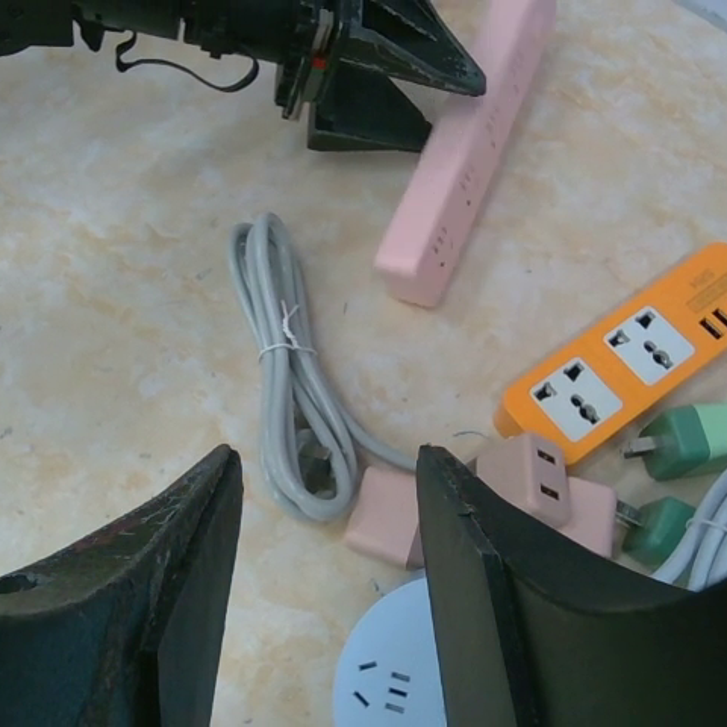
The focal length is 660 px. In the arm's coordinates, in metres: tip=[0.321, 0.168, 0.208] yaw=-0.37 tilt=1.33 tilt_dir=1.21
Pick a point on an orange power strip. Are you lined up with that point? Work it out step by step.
Orange power strip: pixel (606, 377)
Where the gripper would land, going straight down: (357, 584)
Gap right in the image ≈ 0.126 m
Gap up in the image ≈ 0.091 m
Image right, in the arm's axes = (cos(yaw), sin(yaw)) = (cos(-0.37), sin(-0.37)) = (0.932, -0.362)
Image up, in the arm's axes = (-sin(yaw), cos(yaw)) = (0.362, 0.932)
Move = gap right * image right + gap up * image up = 0.126 * (0.932, -0.362) + 0.091 * (0.362, 0.932) = (0.150, 0.039) m
Target = tip + move = (0.321, 0.168) + (0.150, 0.039) = (0.471, 0.207) m
Length of the move = sqrt(0.150^2 + 0.039^2) = 0.155 m
Lined up (within 0.02 m)? 0.155 >= 0.02, so no
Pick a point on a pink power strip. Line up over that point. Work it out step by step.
Pink power strip: pixel (418, 253)
Where the gripper would land, going straight down: (357, 584)
Gap right in the image ≈ 0.035 m
Gap up in the image ≈ 0.157 m
Image right, in the arm's axes = (cos(yaw), sin(yaw)) = (cos(-0.37), sin(-0.37)) = (0.932, -0.362)
Image up, in the arm's axes = (-sin(yaw), cos(yaw)) = (0.362, 0.932)
Move = gap right * image right + gap up * image up = 0.035 * (0.932, -0.362) + 0.157 * (0.362, 0.932) = (0.089, 0.134) m
Target = tip + move = (0.321, 0.168) + (0.089, 0.134) = (0.410, 0.302) m
Length of the move = sqrt(0.089^2 + 0.134^2) = 0.161 m
Lined up before moving (within 0.02 m)? 0.161 >= 0.02, so no
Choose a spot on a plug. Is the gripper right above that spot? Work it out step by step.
Plug: pixel (691, 443)
Where the gripper would land, going straight down: (357, 584)
Gap right in the image ≈ 0.155 m
Gap up in the image ≈ 0.054 m
Image right, in the arm's axes = (cos(yaw), sin(yaw)) = (cos(-0.37), sin(-0.37)) = (0.932, -0.362)
Image up, in the arm's axes = (-sin(yaw), cos(yaw)) = (0.362, 0.932)
Move = gap right * image right + gap up * image up = 0.155 * (0.932, -0.362) + 0.054 * (0.362, 0.932) = (0.164, -0.006) m
Target = tip + move = (0.321, 0.168) + (0.164, -0.006) = (0.485, 0.162) m
Length of the move = sqrt(0.164^2 + (-0.006)^2) = 0.164 m
Lined up (within 0.02 m)? 0.164 >= 0.02, so no
